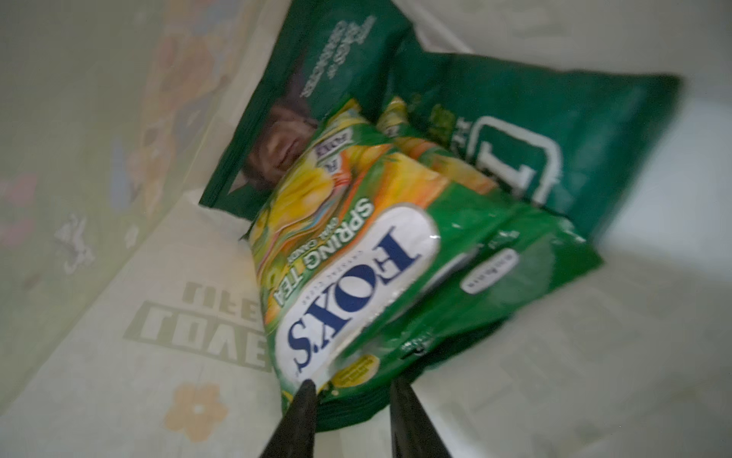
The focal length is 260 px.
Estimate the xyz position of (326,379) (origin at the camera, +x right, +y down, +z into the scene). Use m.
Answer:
(-0.014, 0.066, 0.132)

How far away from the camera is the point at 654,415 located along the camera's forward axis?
11.3 cm

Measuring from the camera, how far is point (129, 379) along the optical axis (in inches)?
4.85

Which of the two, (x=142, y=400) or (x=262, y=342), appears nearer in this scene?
(x=142, y=400)

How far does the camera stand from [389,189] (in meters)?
0.136

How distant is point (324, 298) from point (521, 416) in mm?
123

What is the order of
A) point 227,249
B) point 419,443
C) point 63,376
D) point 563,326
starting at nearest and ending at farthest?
point 419,443, point 63,376, point 563,326, point 227,249

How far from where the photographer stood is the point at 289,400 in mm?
148

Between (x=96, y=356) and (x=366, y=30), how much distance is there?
22.5cm

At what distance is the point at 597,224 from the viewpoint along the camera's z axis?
0.404ft

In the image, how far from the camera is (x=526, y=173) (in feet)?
0.428

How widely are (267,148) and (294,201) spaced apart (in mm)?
56

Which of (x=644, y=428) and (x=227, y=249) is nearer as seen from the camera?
(x=644, y=428)

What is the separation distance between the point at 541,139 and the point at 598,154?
23 mm

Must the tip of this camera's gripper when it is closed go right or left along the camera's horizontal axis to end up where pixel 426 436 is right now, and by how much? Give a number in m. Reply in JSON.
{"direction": "right", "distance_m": 0.018}

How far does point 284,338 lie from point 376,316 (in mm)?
59

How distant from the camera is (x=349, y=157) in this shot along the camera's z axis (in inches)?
6.19

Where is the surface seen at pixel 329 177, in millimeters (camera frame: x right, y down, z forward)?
(-16, -38, 163)

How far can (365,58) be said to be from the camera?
173 millimetres

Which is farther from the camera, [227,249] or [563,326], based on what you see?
[227,249]

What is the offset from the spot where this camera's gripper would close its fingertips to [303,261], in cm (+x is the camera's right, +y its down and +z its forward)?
(-3.2, -3.9, 6.2)

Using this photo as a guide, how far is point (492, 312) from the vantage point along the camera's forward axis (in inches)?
5.16

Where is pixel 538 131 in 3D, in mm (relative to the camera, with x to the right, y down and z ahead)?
(91, -51, 128)

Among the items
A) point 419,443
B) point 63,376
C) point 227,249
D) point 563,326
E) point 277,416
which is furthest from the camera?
point 227,249

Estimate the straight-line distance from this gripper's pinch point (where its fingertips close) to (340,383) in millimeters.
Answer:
50

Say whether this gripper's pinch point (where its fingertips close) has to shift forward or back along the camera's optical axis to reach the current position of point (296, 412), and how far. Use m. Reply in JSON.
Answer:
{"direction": "back", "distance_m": 0.019}

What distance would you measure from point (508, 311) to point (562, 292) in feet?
0.098
